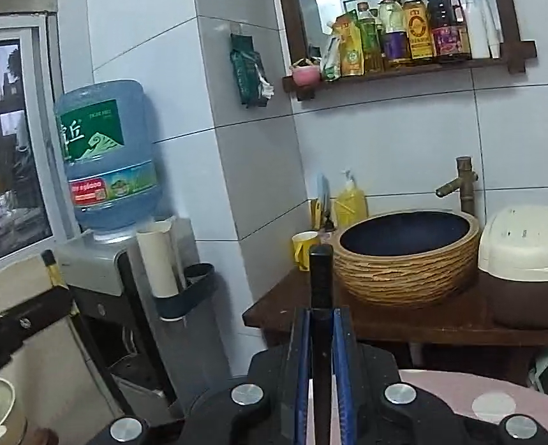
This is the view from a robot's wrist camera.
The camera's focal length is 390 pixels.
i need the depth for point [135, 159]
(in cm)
About 96.5 centimeters

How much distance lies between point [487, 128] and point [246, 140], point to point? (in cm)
About 68.5 centimeters

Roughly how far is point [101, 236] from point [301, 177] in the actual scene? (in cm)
About 67.3 centimeters

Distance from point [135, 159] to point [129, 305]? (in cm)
About 36.7 centimeters

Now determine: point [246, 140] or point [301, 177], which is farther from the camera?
Point [301, 177]

